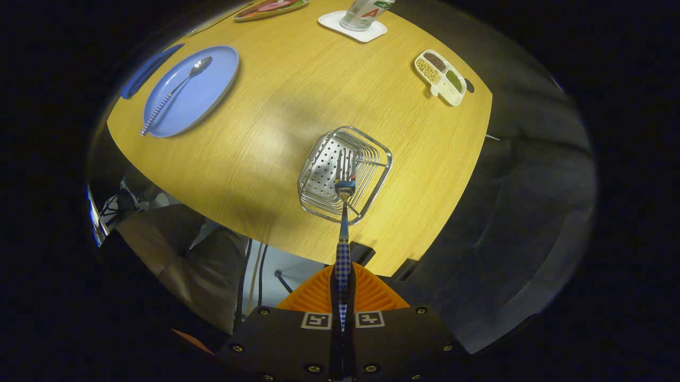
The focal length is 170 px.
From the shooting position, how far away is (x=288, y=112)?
0.720 ft

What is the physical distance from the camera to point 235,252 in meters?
0.49

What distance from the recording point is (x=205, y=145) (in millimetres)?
194

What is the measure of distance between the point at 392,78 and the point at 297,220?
1.124 ft

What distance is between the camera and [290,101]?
21.4 cm

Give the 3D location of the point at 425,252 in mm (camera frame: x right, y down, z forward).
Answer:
(204, 155, 380)

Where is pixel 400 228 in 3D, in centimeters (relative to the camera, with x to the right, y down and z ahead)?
(11.6, 7.3, 33.8)

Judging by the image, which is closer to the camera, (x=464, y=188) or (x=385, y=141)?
(x=385, y=141)

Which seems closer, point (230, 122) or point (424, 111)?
point (230, 122)

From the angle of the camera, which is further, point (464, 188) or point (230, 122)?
point (464, 188)

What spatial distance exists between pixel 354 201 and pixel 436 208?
20.2 centimetres

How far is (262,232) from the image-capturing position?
26.2 cm

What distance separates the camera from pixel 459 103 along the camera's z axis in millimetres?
279

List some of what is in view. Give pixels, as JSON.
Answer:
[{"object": "fork", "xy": [344, 212]}, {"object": "white divided dish", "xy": [442, 77]}, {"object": "wire cutlery holder", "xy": [366, 185]}, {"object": "blue plate", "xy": [212, 89]}, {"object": "spoon", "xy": [201, 65]}, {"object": "white coaster", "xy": [365, 35]}]

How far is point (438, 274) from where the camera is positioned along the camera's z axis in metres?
0.33

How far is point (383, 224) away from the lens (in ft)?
1.06

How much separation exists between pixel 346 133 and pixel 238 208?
0.22 meters

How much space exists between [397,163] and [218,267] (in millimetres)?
552
